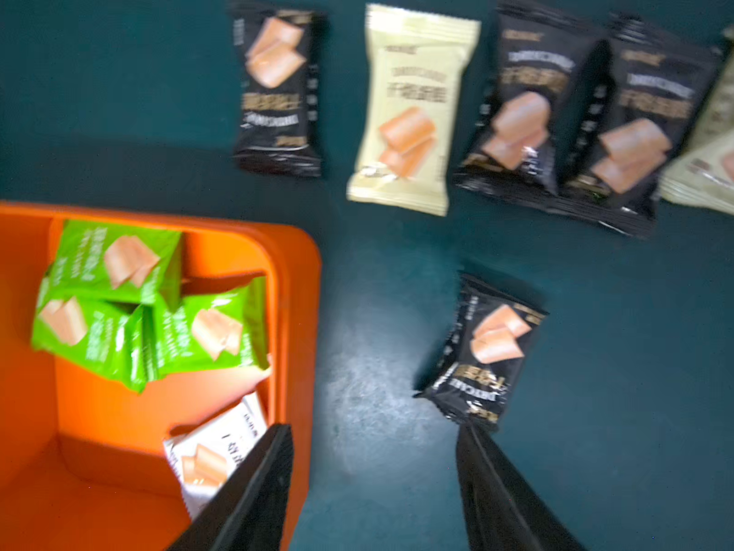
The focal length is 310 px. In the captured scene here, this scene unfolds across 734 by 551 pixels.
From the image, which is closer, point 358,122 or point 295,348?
point 295,348

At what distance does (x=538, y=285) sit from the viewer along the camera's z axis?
7.24 inches

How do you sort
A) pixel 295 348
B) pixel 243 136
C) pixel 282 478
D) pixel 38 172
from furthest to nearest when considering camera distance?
pixel 38 172 > pixel 243 136 > pixel 295 348 > pixel 282 478

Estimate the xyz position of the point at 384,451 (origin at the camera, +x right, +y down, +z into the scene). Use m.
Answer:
(0.011, 0.107, 0.204)

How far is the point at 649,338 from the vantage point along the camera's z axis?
18.2 cm

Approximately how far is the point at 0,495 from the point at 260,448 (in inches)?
9.29

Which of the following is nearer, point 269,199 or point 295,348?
point 295,348

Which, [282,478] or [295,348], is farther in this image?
[295,348]

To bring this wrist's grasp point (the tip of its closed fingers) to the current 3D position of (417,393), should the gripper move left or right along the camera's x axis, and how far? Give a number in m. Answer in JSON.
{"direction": "right", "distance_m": 0.034}

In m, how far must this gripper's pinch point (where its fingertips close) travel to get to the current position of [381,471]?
0.132

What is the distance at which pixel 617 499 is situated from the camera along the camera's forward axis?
0.637ft

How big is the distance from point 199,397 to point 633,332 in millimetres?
274

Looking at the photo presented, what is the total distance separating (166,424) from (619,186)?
1.010 feet

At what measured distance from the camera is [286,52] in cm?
16.8

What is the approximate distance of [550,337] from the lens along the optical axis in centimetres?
18.7

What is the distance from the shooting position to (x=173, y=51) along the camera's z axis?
0.186 meters

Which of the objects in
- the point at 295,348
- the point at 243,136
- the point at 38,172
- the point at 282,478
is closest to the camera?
the point at 282,478

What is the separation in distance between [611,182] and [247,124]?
198 mm

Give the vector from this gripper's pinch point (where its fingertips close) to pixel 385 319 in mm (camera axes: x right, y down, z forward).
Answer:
(13, -24, 98)

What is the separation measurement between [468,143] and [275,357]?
14.9cm

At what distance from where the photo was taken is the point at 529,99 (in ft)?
0.498

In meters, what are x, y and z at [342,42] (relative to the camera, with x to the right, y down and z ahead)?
(-0.014, -0.126, 0.178)

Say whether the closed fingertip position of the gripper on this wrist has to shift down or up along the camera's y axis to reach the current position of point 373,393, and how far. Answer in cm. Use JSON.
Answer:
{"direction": "down", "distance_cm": 2.1}

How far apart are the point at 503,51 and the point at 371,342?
0.535 feet

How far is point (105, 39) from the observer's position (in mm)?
189

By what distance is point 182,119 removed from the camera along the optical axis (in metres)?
0.191

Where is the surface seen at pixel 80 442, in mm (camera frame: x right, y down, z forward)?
(-211, 114, 222)
